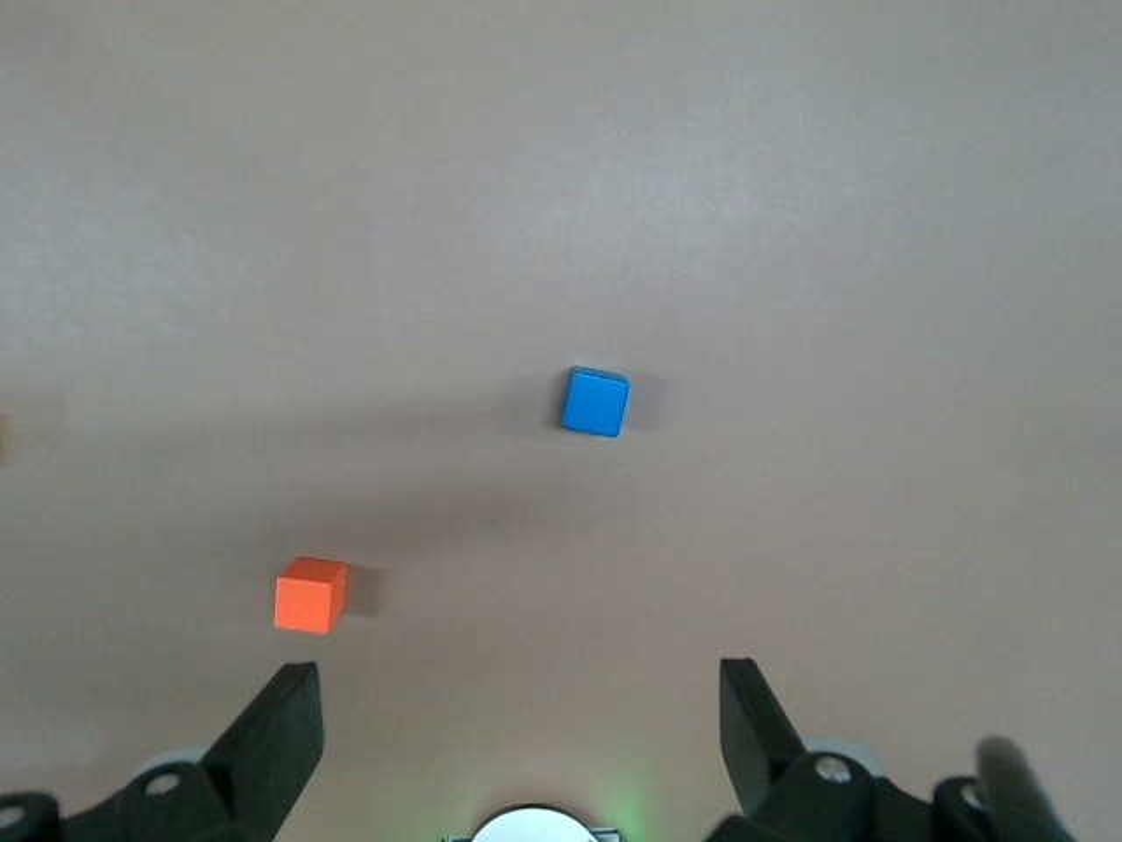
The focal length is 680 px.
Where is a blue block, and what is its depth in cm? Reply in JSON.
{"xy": [598, 393], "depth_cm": 57.8}
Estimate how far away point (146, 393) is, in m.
0.622
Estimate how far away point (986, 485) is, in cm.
64.7
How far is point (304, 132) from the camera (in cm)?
58.0
